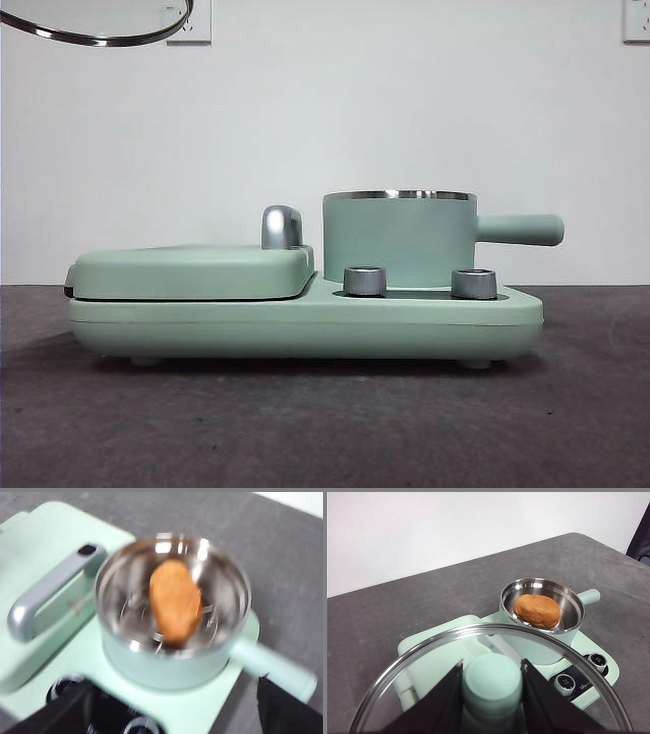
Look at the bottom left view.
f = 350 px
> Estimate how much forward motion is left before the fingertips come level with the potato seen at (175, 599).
Something like 21.3 centimeters.
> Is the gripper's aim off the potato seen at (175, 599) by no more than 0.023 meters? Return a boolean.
false
